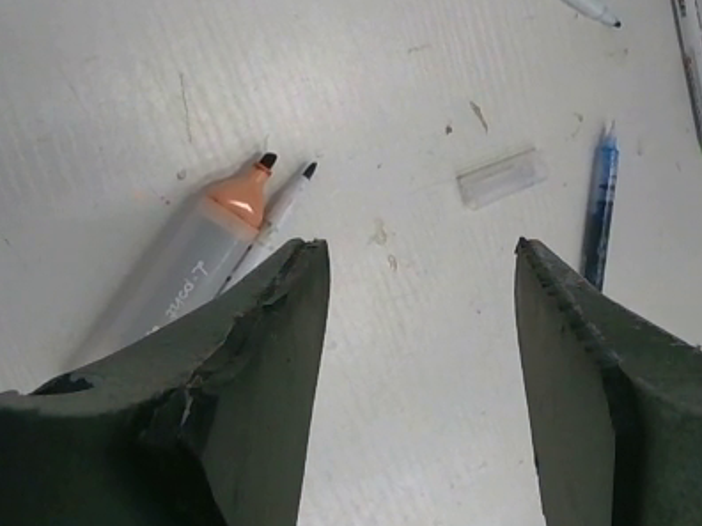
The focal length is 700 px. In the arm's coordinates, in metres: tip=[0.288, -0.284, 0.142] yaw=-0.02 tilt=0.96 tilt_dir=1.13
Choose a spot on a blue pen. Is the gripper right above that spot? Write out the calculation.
Blue pen: at (605, 167)
Where the gripper would land: (261, 211)
Gap right in the picture ≈ 0.169 m
Gap up in the picture ≈ 0.014 m
Picture right, in the arm's axes = (cos(yaw), sin(yaw)) = (cos(-0.02), sin(-0.02)) = (1.000, -0.020)
Picture up, in the arm's axes = (-sin(yaw), cos(yaw)) = (0.020, 1.000)
Move = gap right × picture right + gap up × picture up = 0.169 × (1.000, -0.020) + 0.014 × (0.020, 1.000) = (0.169, 0.011) m
Goal = tip + move = (0.288, -0.284) + (0.169, 0.011) = (0.457, -0.273) m
Length of the move = √(0.169² + 0.011²) = 0.169 m
Lined up (within 0.02 m)? 0.169 ≥ 0.02, so no
